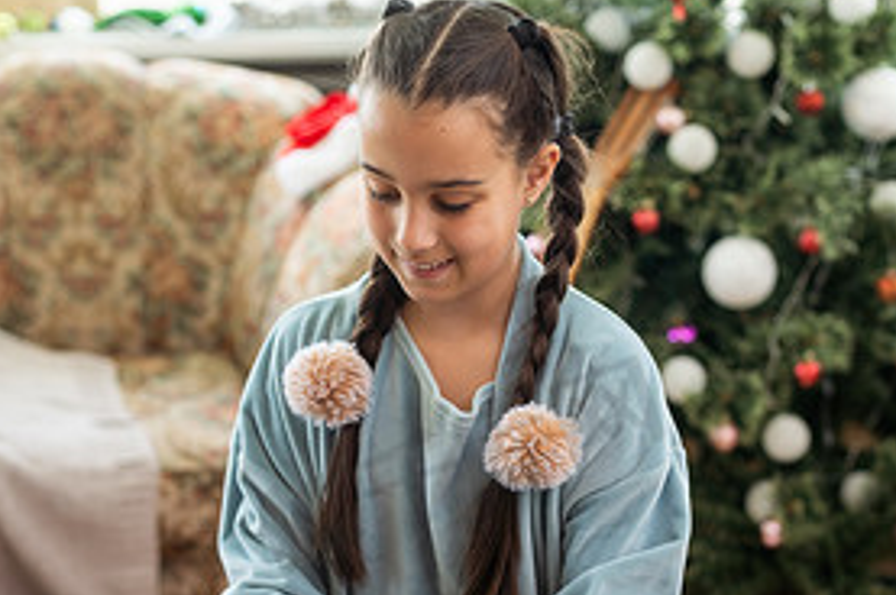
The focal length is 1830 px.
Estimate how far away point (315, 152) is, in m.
3.53
